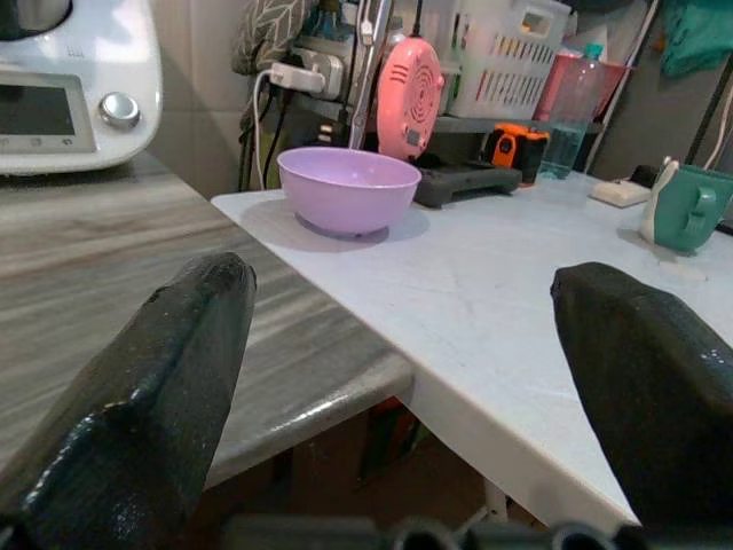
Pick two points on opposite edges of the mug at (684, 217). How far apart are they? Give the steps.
Real span ≈ 9.7 cm
Edge pixels: (675, 249), (699, 169)
Span in pixels = √((699 − 675)² + (249 − 169)²) = 84 px
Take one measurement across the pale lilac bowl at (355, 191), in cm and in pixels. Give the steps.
Real span ≈ 12.8 cm
Edge pixels: (282, 187), (414, 195)
Span in pixels = √((414 − 282)² + (195 − 187)²) = 132 px
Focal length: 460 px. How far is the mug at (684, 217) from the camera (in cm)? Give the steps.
Depth = focal length × real span ÷ span in pixels = 460 × 9.7 ÷ 84 = 53.1 cm
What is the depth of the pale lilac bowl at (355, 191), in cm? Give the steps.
Depth = focal length × real span ÷ span in pixels = 460 × 12.8 ÷ 132 = 44.6 cm
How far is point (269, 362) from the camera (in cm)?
27.3
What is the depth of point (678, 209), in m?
0.549
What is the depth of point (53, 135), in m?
0.458
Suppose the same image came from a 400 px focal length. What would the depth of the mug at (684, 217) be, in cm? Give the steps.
Depth = focal length × real span ÷ span in pixels = 400 × 9.7 ÷ 84 = 46.2 cm
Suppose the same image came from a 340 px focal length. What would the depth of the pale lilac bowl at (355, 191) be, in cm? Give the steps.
Depth = focal length × real span ÷ span in pixels = 340 × 12.8 ÷ 132 = 33.0 cm
